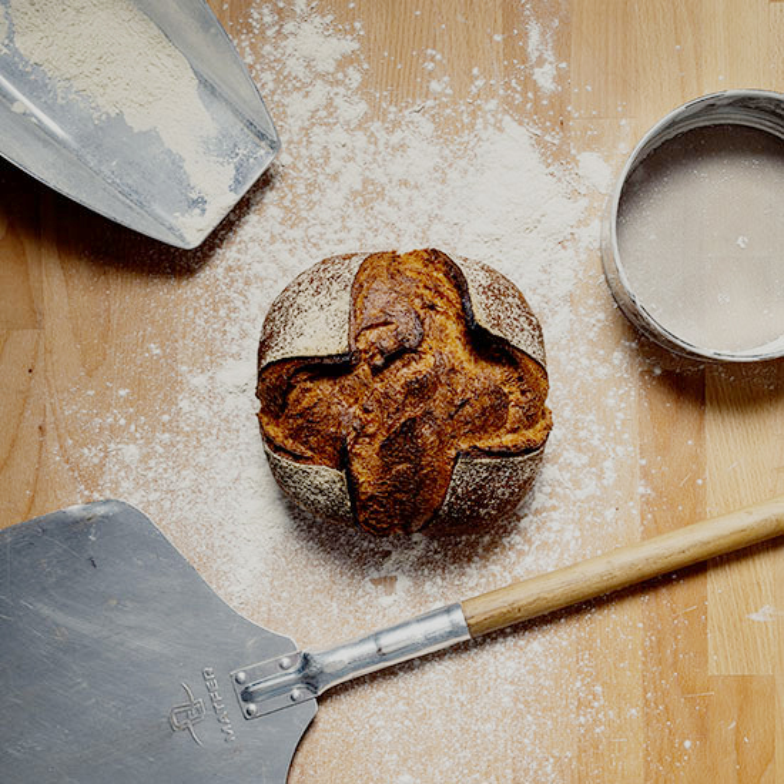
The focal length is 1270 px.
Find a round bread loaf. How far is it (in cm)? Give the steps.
Pixel: (402, 392)
Endpoints: (262, 335), (542, 446)
Span in pixels = √((542 - 262)² + (446 - 335)²) = 301 px
Actual span ≈ 19.6 cm
Distance from the camera = focal length × actual span / span in pixels = 1270 × 19.6 / 301 = 82.7 cm
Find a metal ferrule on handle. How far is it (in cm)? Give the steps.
Pixel: (345, 660)
Endpoints: (237, 694), (465, 620)
Span in pixels = √((465 - 237)² + (694 - 620)²) = 240 px
Actual span ≈ 17.1 cm
Distance from the camera = focal length × actual span / span in pixels = 1270 × 17.1 / 240 = 90.5 cm
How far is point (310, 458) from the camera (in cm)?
83.7
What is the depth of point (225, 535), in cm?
94.3
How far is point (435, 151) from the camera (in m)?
0.95
